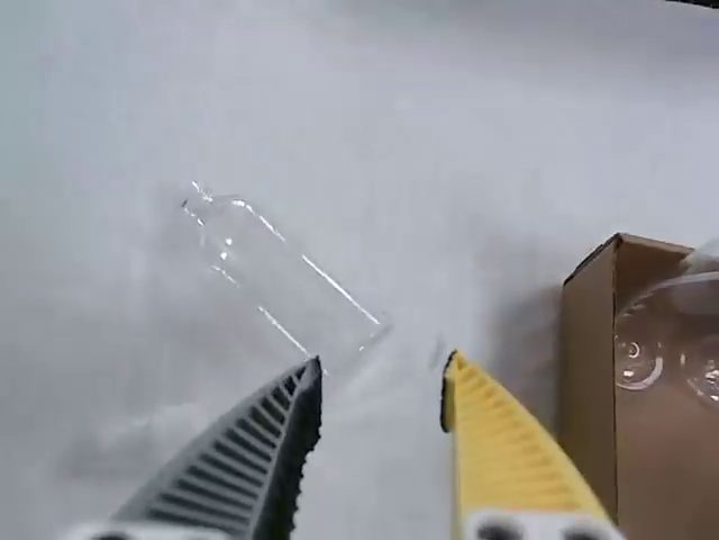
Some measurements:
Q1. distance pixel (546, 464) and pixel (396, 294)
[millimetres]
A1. 164

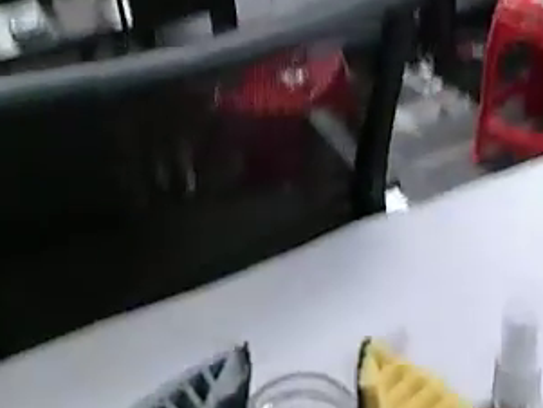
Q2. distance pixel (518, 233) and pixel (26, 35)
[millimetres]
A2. 881

